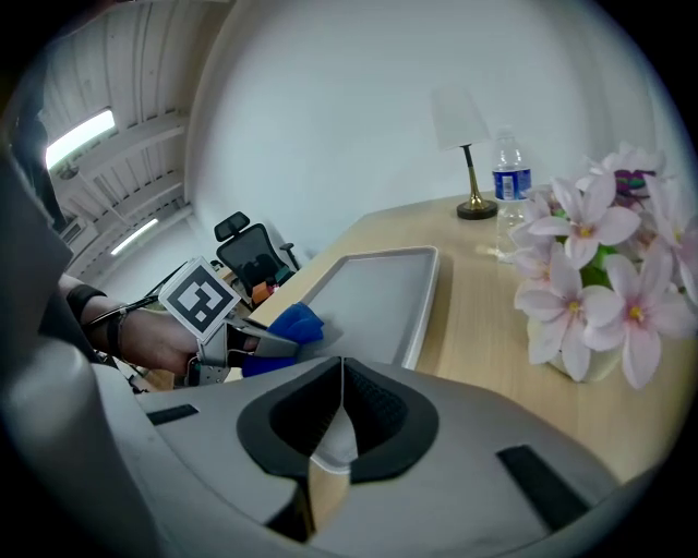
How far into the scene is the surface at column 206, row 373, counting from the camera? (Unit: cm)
14.7
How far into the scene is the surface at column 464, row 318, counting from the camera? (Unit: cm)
19.9
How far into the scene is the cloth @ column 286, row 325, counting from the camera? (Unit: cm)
24.5
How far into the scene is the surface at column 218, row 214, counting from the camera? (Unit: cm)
221.1
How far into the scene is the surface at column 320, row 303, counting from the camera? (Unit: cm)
35.7
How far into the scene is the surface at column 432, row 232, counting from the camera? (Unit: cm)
44.0
